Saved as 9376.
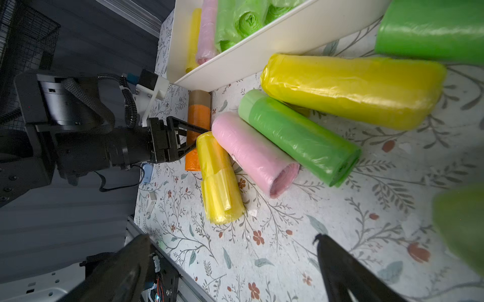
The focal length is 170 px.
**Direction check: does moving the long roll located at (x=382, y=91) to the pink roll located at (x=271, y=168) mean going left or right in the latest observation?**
left

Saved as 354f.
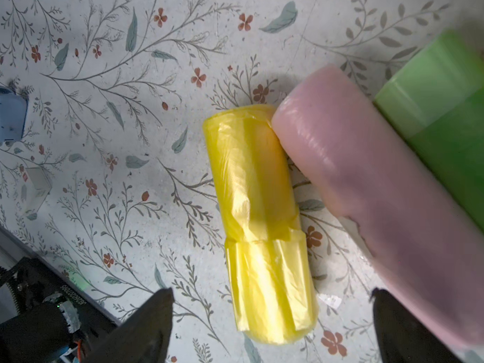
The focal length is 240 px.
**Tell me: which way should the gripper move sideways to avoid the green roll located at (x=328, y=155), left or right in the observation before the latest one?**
left

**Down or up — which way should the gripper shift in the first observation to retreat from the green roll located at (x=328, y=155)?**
down

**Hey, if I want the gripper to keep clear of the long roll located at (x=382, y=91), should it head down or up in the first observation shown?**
down

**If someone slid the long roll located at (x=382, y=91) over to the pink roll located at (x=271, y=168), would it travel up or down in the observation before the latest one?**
down

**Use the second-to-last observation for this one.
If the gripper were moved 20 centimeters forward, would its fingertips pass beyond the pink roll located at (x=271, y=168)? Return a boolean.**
true

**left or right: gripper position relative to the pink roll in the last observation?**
left

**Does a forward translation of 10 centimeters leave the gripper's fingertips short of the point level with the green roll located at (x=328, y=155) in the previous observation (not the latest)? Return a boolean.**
false

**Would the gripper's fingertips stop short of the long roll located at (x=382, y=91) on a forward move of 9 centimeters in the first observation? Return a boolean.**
false

